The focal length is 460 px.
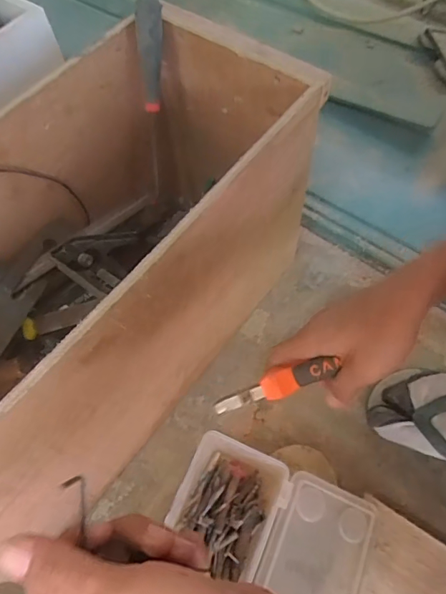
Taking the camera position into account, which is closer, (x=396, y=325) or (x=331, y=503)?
(x=396, y=325)

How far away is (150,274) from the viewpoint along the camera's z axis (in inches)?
12.94

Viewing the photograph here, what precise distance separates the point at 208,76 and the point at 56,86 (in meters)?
0.156

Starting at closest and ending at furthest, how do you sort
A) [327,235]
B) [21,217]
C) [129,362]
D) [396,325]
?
[396,325] < [129,362] < [21,217] < [327,235]

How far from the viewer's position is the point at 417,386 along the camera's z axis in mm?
539

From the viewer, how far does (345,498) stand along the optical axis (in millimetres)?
476

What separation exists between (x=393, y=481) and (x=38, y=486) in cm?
38.6

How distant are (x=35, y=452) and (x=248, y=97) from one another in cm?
38.8

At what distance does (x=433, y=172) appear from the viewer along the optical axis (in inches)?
26.94

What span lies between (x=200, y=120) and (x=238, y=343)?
28.8 centimetres

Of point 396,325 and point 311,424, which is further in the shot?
point 311,424

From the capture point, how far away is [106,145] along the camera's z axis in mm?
531

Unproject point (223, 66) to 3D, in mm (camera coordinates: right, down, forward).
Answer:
(0, -235, 462)

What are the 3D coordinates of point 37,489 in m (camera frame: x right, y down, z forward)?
(-0.154, 0.160, 0.382)

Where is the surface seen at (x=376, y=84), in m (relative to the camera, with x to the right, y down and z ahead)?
(0.267, -0.368, 0.784)

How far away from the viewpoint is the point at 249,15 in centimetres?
93.6

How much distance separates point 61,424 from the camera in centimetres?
35.0

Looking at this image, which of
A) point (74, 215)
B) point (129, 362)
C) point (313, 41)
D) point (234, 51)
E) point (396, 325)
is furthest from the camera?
point (313, 41)

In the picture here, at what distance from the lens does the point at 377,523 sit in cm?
47.5

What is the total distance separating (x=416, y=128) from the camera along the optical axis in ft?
2.314

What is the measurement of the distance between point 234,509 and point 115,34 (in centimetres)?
49.8

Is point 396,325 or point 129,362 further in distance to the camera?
point 129,362

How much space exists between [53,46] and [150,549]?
0.629 metres
